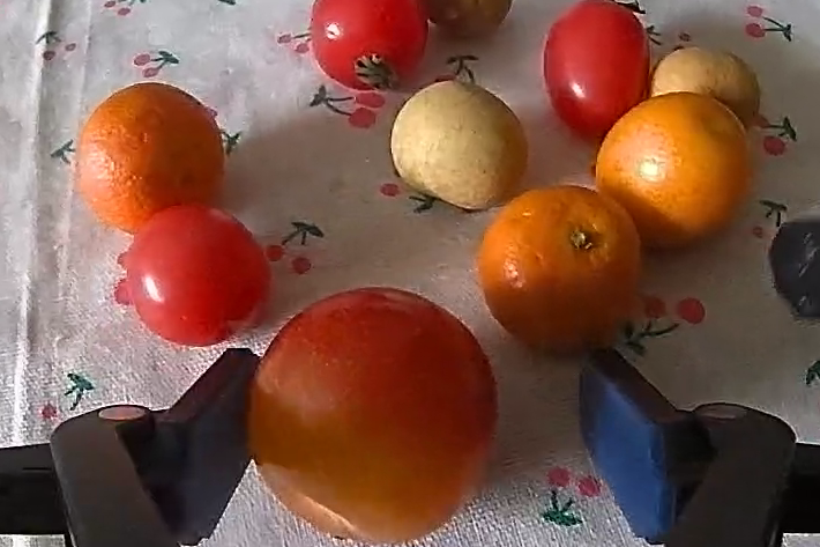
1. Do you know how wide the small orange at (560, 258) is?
about 3.1 cm
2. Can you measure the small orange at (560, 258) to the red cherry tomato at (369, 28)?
about 7.4 cm
